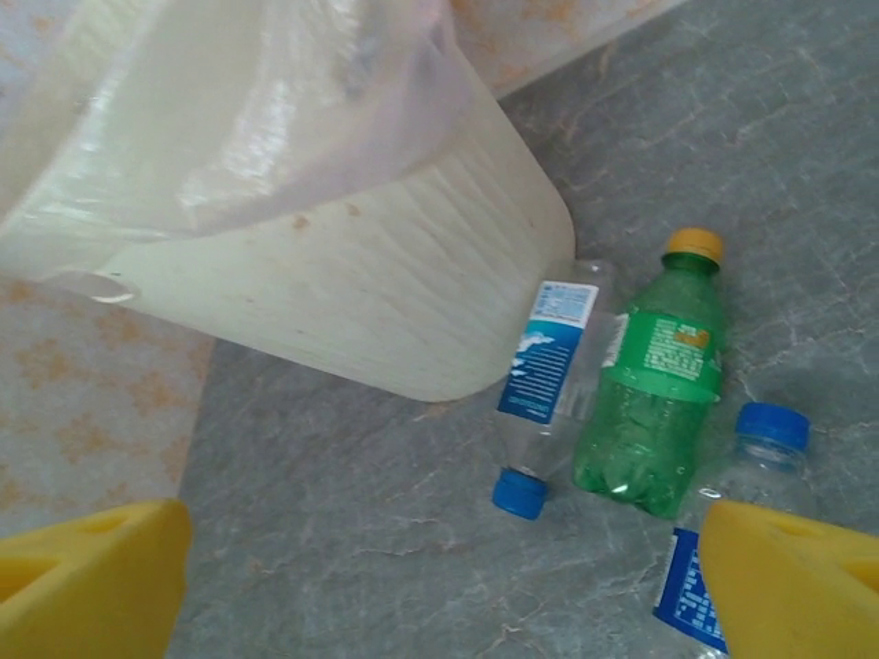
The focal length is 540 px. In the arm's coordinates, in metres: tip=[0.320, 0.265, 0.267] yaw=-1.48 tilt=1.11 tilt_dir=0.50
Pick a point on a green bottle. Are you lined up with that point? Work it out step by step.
Green bottle: pixel (646, 398)
Going straight down, the gripper lands at: (760, 588)
Offset right in the image ≈ -0.019 m
Offset up in the image ≈ 0.086 m
Image right, in the arm's axes = (cos(yaw), sin(yaw)) = (cos(-1.48), sin(-1.48)) = (0.091, -0.996)
Image up, in the arm's axes = (-sin(yaw), cos(yaw)) = (0.996, 0.091)
Move = offset right · image right + offset up · image up = -0.019 · (0.091, -0.996) + 0.086 · (0.996, 0.091) = (0.084, 0.027) m
Target = tip + move = (0.320, 0.265) + (0.084, 0.027) = (0.404, 0.292) m
Distance to move = √(0.084² + 0.027²) = 0.088 m
Lined up (within 0.02 m)? 0.088 ≥ 0.02, so no
